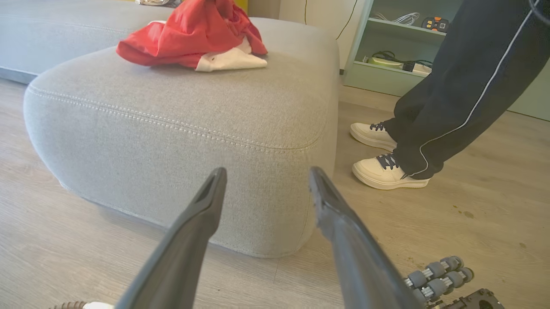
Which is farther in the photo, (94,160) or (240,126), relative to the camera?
(94,160)

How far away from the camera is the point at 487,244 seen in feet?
1.90

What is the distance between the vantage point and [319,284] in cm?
44.9

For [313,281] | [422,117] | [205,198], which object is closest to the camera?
[205,198]

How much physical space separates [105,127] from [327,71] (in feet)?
1.46

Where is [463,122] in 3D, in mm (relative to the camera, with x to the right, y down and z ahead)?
(469, -62, 500)

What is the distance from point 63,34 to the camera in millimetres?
684

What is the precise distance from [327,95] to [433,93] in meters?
0.36

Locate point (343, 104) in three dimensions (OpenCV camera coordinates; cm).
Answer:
(41.4, -25.7, 123.0)

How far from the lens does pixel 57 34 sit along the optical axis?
27.06 inches

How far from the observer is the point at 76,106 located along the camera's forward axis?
299mm

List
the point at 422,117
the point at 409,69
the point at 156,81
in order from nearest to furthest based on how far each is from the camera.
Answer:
the point at 156,81
the point at 422,117
the point at 409,69

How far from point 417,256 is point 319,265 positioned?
279mm

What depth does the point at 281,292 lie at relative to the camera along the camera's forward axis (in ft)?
1.41

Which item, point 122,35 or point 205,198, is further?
point 122,35

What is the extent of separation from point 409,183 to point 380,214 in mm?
187

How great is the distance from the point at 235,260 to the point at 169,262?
466 mm

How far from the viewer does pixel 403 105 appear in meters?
0.73

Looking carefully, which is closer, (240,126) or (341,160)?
(240,126)

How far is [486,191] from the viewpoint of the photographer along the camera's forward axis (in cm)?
76.5

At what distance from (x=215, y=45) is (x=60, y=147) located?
306 mm

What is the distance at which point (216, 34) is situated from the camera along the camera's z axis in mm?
335

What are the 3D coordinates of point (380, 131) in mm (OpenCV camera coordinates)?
(446, -70, 873)
